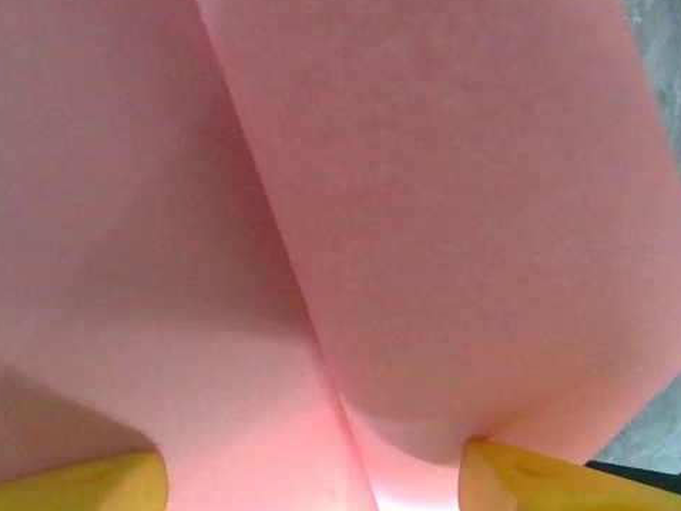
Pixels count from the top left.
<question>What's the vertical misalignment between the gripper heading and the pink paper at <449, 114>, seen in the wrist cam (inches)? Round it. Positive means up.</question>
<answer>+2</answer>
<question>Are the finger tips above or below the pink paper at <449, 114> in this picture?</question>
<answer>below</answer>
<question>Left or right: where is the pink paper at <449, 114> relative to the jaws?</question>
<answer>right</answer>
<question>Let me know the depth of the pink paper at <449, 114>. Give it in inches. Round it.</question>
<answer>3</answer>
